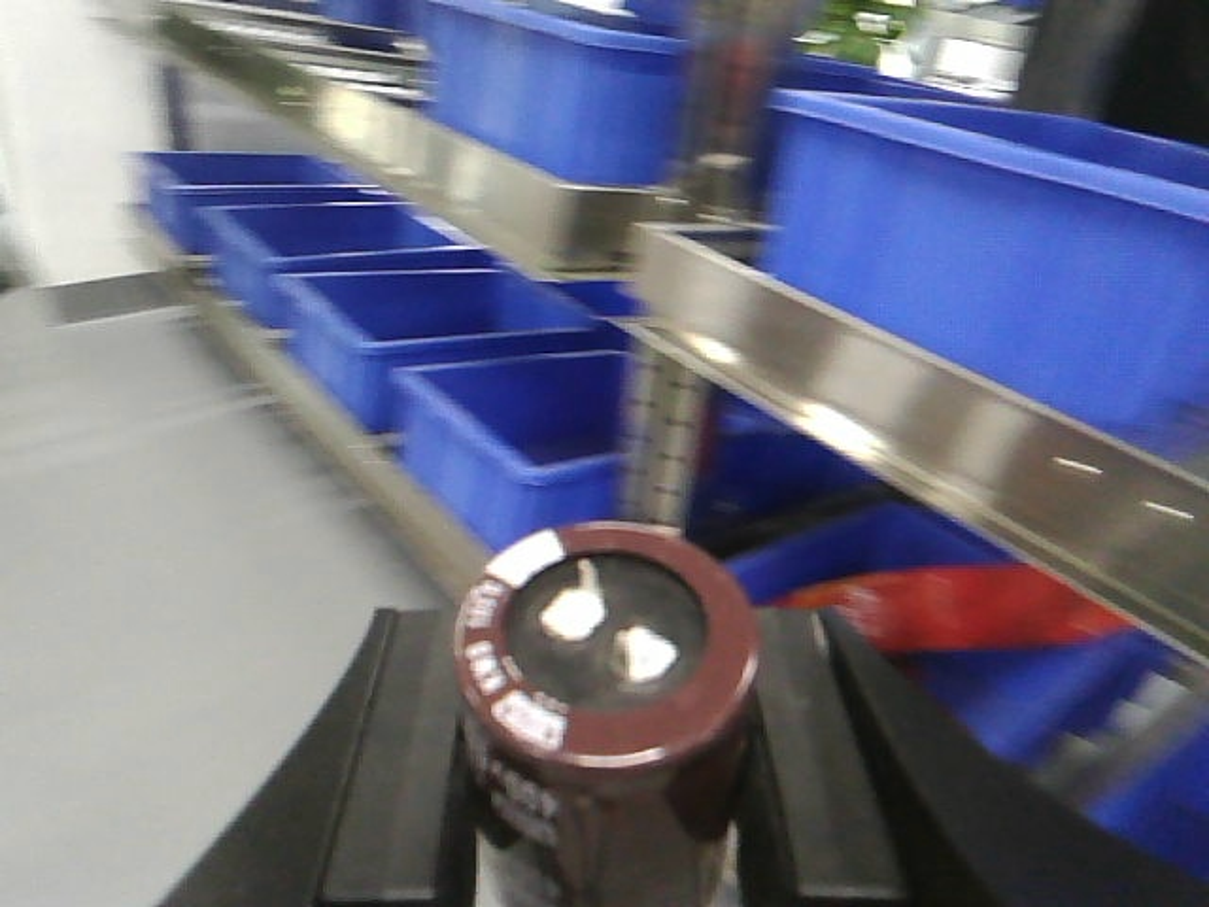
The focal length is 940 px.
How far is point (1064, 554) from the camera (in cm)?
62.2
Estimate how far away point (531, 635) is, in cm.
9.9
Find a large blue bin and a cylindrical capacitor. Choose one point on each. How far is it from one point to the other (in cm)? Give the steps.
Large blue bin: at (182, 180), depth ≈ 227.2 cm
Cylindrical capacitor: at (607, 637), depth ≈ 9.9 cm
Difference across the image ≈ 117.6 cm
Depth difference = 227.2 - 9.9 = 217.3 cm
Distance = √(difference across the image² + depth difference²) = √(117.6² + 217.3²) = 247.1 cm
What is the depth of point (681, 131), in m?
0.947
